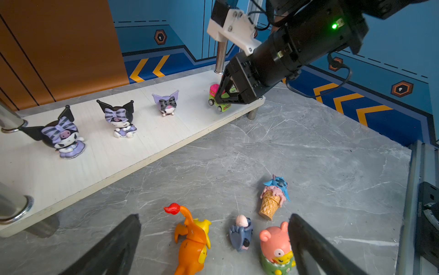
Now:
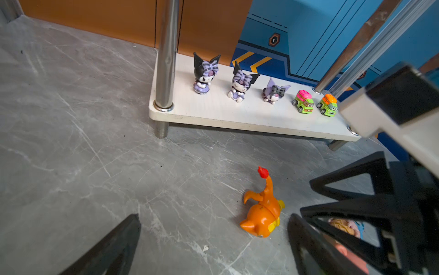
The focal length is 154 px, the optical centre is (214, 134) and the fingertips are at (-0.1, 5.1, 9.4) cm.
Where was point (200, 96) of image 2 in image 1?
[75, 160]
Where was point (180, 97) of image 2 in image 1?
[42, 181]
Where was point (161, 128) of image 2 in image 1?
[40, 227]
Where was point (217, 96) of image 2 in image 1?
[100, 144]
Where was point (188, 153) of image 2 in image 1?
[95, 229]
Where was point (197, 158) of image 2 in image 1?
[108, 228]
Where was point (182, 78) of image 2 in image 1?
[43, 149]
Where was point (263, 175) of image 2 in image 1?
[173, 212]
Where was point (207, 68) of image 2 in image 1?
[52, 134]
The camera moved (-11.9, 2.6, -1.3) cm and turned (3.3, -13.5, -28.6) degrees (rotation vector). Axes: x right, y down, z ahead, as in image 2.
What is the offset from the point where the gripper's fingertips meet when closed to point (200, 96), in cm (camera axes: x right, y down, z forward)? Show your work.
Same point in image 1: (75, 160)
Lens distortion: small
Without the rotation = (75, 160) rotated by (-3.3, 13.5, 28.6) degrees = (131, 113)
Parallax in x = 131 - 200 = -69 px
Pixels from centre = 131 - 214 = -83 px
Depth = (focal length · move right - pixels from centre · move ahead) / parallax = (154 · (-11.9) - (-83) · (-1.3)) / (-69) = (-1832.6 - 107.9) / (-69) = -1940.5 / (-69) = 28.1 cm
Right of the camera ≈ -2.5 cm
Down from the camera ≈ -6.5 cm
Offset = (right, down, depth) - fingertips = (-2.5, -6.5, 28.1) - (-0.1, 5.1, 9.4) = (-2.4, -11.6, 18.7) cm
Would the fingertips close on that exact spot? no
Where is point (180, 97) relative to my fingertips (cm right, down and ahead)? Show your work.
Same point in image 1: (42, 181)
Lens distortion: small
Without the rotation = (42, 181) rotated by (-3.3, 13.5, 28.6) degrees = (104, 116)
Parallax in x = 104 - 180 = -76 px
Pixels from centre = 104 - 214 = -110 px
Depth = (focal length · move right - pixels from centre · move ahead) / parallax = (154 · (-11.9) - (-110) · (-1.3)) / (-76) = (-1832.6 - 143) / (-76) = -1975.6 / (-76) = 26.0 cm
Right of the camera ≈ -5.7 cm
Down from the camera ≈ -5.8 cm
Offset = (right, down, depth) - fingertips = (-5.7, -5.8, 26.0) - (-0.1, 5.1, 9.4) = (-5.6, -10.9, 16.6) cm
Would the fingertips close on that exact spot? no
